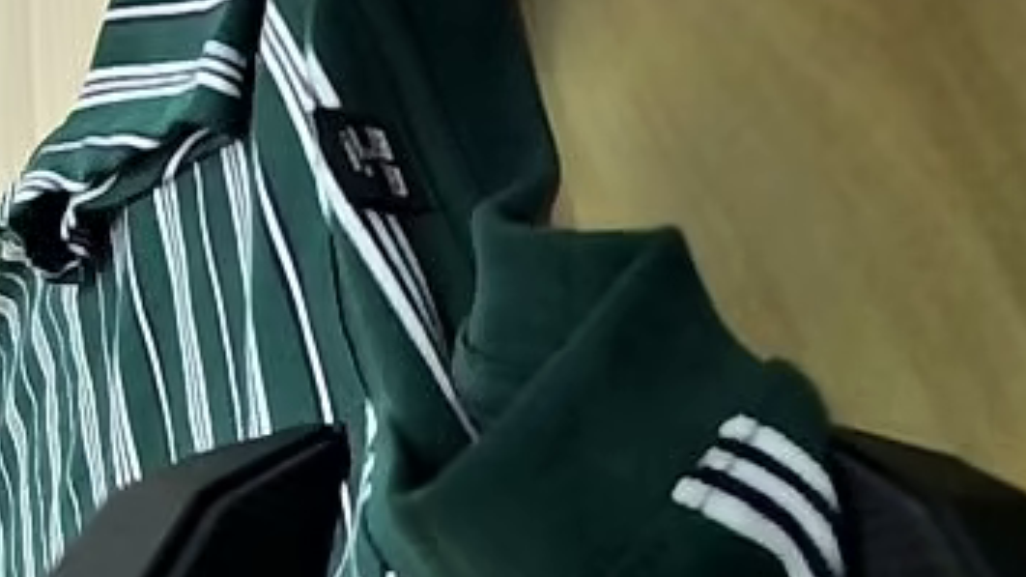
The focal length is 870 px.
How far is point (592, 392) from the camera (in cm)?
9.7
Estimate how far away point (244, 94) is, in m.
0.21
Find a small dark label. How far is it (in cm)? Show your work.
Location: (360, 146)
Endpoints: (338, 110), (392, 212)
Apparent size = sqrt((392 - 338)^2 + (212 - 110)^2) = 115 px
Real size: about 1.9 cm
Distance = focal length * real size / apparent size = 870 * 1.9 / 115 = 14.4 cm
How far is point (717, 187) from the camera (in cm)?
12.5
